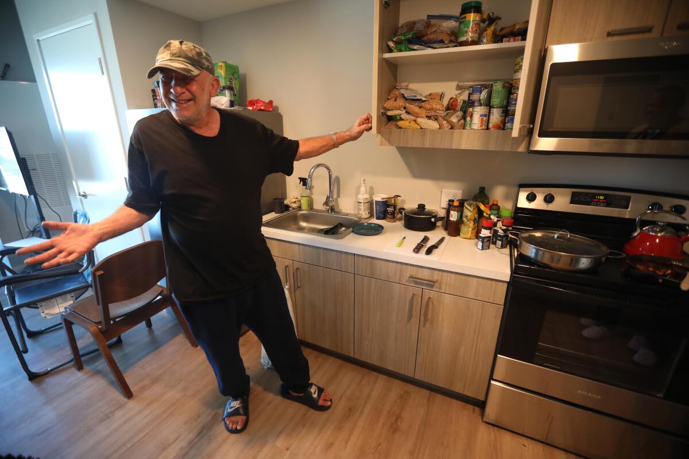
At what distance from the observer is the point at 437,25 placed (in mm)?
1415

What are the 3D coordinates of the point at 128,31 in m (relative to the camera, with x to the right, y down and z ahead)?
(-1.31, -1.21, 1.88)

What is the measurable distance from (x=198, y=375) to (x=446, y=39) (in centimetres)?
214

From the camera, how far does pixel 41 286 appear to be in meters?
1.96

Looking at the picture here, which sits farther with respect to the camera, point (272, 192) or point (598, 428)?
point (272, 192)

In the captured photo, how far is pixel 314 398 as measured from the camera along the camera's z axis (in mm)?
1541

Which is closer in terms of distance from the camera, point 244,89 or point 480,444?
point 480,444

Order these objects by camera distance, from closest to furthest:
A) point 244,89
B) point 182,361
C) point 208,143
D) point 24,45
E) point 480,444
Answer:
point 208,143 < point 480,444 < point 182,361 < point 244,89 < point 24,45

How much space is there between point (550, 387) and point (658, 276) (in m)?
0.58

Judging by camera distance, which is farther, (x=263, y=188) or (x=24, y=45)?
(x=24, y=45)

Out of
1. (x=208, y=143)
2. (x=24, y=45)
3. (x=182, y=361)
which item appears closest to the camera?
(x=208, y=143)

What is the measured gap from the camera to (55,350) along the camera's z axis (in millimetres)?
1972

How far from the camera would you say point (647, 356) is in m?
1.11

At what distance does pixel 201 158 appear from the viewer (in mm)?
1084

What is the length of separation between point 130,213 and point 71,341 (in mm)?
1229

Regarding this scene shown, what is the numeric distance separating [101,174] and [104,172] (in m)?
0.05

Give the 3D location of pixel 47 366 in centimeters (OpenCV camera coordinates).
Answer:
(-177, 82, 184)

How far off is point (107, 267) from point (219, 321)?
0.61 meters

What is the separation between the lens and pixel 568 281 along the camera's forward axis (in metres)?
1.12

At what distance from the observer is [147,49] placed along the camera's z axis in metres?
1.99

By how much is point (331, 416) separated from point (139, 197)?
1291mm

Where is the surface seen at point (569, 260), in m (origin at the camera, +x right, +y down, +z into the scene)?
(0.81, 0.11, 1.11)

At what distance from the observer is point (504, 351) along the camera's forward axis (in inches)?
51.0
